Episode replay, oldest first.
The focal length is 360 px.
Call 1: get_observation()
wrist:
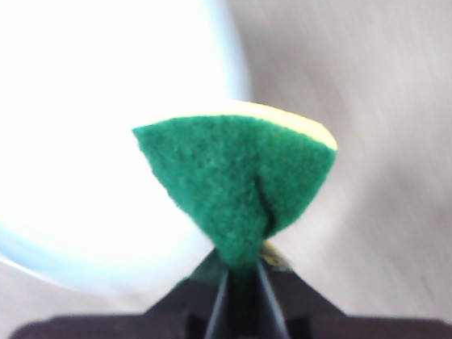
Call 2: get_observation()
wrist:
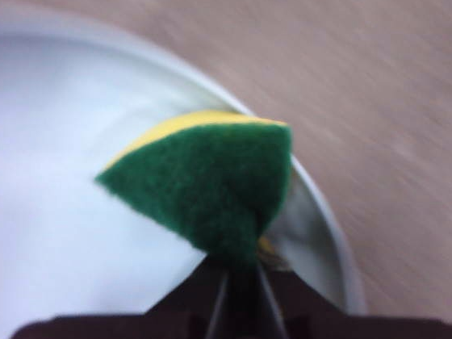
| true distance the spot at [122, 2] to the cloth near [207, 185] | 35.1 cm |
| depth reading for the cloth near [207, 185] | 9.9 cm |
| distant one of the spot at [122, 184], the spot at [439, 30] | The spot at [439, 30] |
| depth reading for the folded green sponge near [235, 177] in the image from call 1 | 9.8 cm |
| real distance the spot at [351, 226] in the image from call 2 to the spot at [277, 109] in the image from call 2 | 13.2 cm |
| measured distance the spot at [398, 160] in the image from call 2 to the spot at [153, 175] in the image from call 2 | 31.4 cm |
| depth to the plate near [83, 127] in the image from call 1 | 26.3 cm |
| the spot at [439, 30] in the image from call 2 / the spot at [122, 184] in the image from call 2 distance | 46.7 cm |
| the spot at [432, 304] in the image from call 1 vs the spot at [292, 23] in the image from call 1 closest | The spot at [432, 304] in the image from call 1 |
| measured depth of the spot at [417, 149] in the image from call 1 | 27.4 cm |
